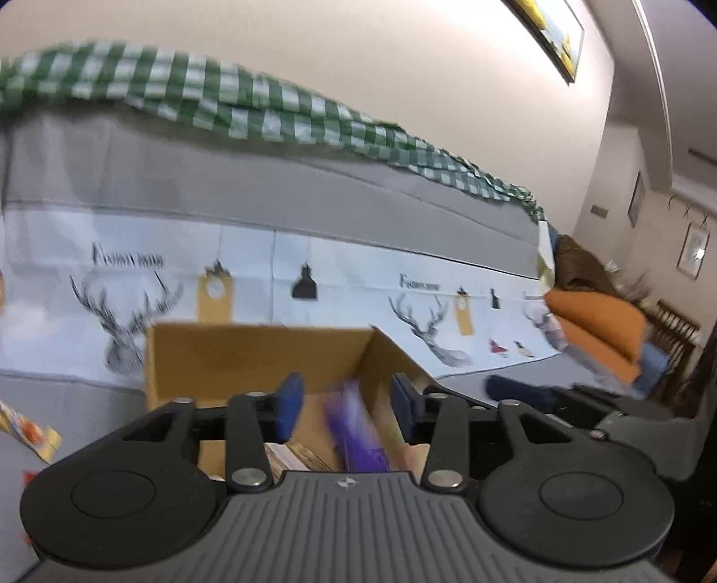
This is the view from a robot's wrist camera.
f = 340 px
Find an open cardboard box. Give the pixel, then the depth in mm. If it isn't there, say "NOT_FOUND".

(251,350), 343 millimeters

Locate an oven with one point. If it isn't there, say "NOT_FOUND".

NOT_FOUND

